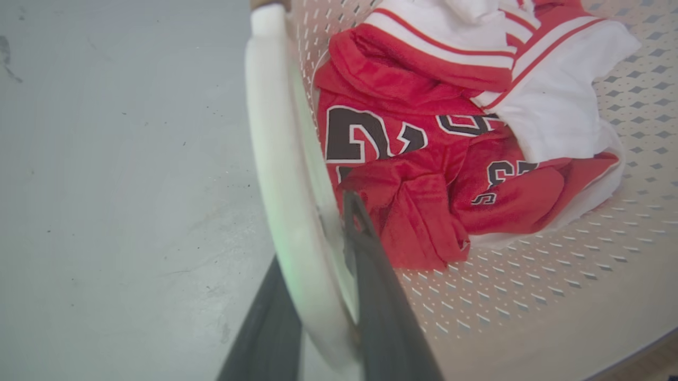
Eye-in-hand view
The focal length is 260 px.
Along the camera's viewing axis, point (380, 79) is 7.9 inches out.
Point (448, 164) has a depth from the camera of 8.9 inches.
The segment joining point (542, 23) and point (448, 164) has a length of 4.9 inches.
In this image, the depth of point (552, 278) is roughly 7.0 inches.
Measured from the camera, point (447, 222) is 8.5 inches away.
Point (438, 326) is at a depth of 6.5 inches.
